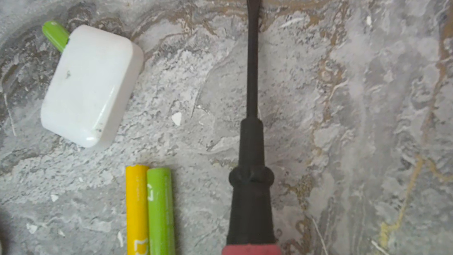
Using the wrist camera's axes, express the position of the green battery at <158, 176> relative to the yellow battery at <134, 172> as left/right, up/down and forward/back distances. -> right by 12mm, down by 1mm and back by 2mm
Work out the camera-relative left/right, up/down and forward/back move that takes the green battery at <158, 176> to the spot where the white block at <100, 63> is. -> left by 33mm, up by 49mm and forward by 15mm
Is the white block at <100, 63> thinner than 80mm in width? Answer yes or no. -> yes
